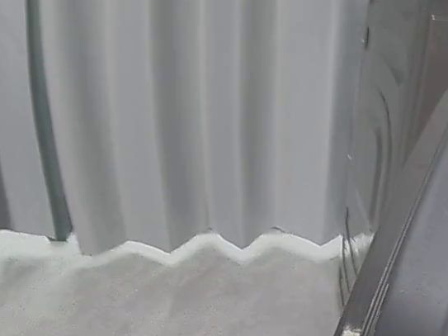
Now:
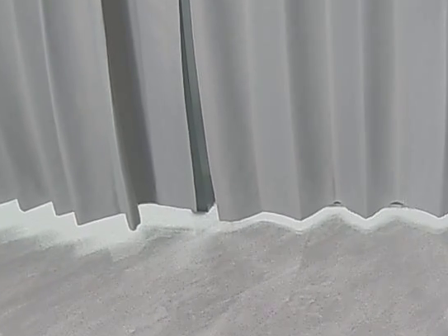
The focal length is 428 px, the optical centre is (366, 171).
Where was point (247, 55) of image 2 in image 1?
[106, 70]
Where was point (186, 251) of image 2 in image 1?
[43, 294]
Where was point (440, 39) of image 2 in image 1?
[327, 60]
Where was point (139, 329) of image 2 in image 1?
out of view
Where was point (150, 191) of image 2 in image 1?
[2, 216]
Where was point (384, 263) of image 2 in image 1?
[263, 306]
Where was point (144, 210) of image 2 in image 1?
out of view
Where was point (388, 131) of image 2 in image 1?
[266, 158]
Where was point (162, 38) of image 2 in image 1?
[7, 48]
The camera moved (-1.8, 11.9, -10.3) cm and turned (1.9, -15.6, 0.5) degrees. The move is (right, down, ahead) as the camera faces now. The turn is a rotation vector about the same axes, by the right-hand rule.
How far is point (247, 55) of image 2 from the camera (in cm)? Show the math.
Same point in image 1: (106, 70)
Lens distortion: too large to triangulate
Depth ≈ 111.6 cm
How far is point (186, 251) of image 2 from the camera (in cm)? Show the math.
Same point in image 1: (43, 294)
Lens distortion: too large to triangulate
Depth ≈ 115.7 cm
